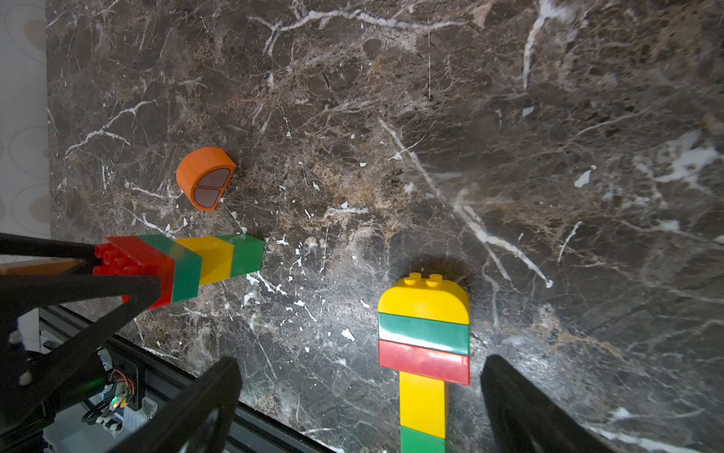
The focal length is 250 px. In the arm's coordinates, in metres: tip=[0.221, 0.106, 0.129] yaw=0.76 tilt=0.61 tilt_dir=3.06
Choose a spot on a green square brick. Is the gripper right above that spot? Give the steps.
Green square brick: pixel (187, 268)
Where the gripper would land: (416, 300)
Gap right in the image: about -0.159 m
Gap up in the image: about 0.017 m
Image right, in the arm's axes = (cos(yaw), sin(yaw)) = (cos(0.76), sin(0.76)) = (0.725, 0.689)
Image up, in the arm's axes = (-sin(yaw), cos(yaw)) = (-0.689, 0.725)
Move = gap right * image right + gap up * image up = -0.159 * (0.725, 0.689) + 0.017 * (-0.689, 0.725) = (-0.127, -0.097) m
New position = tip + move = (0.221, 0.106) + (-0.127, -0.097) = (0.094, 0.009) m
Length of the move = sqrt((-0.127)^2 + (-0.097)^2) = 0.160 m
Lined up (within 0.02 m)? 0.160 >= 0.02, so no
